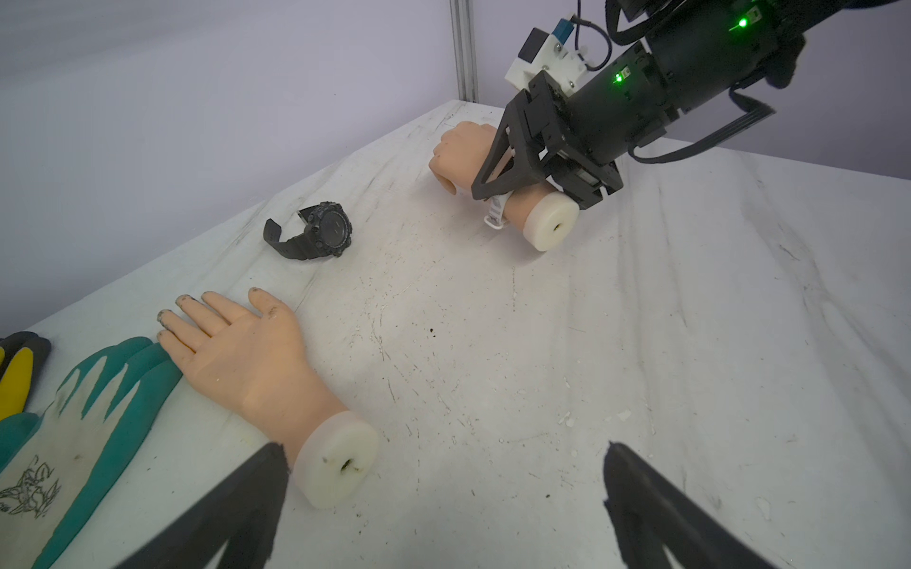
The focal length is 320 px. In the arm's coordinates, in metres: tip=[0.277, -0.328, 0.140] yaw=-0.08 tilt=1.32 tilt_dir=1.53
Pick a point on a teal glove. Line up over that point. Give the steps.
Teal glove: pixel (93, 408)
Spot straight below the gripper: (480, 554)
Gap right in the picture ≈ -0.290 m
Gap up in the picture ≈ 0.086 m
Picture right, in the arm's axes = (cos(yaw), sin(yaw)) = (cos(-0.08), sin(-0.08)) = (0.997, -0.080)
Picture up, in the arm's axes = (-sin(yaw), cos(yaw)) = (0.080, 0.997)
Move = gap right × picture right + gap up × picture up = -0.290 × (0.997, -0.080) + 0.086 × (0.080, 0.997) = (-0.282, 0.109) m
Target = tip + move = (0.277, -0.328) + (-0.282, 0.109) = (-0.005, -0.219) m
Length of the move = √((-0.282)² + 0.109²) = 0.302 m
Lined up before the move (within 0.02 m)? 0.302 ≥ 0.02, so no
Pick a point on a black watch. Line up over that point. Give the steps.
Black watch: pixel (324, 240)
Spot straight below the gripper: (480, 554)
Gap right in the picture ≈ -0.145 m
Gap up in the picture ≈ 0.247 m
Picture right, in the arm's axes = (cos(yaw), sin(yaw)) = (cos(-0.08), sin(-0.08)) = (0.997, -0.080)
Picture up, in the arm's axes = (-sin(yaw), cos(yaw)) = (0.080, 0.997)
Move = gap right × picture right + gap up × picture up = -0.145 × (0.997, -0.080) + 0.247 × (0.080, 0.997) = (-0.125, 0.258) m
Target = tip + move = (0.277, -0.328) + (-0.125, 0.258) = (0.152, -0.070) m
Length of the move = √((-0.125)² + 0.258²) = 0.287 m
Lined up before the move (within 0.02 m)? 0.287 ≥ 0.02, so no
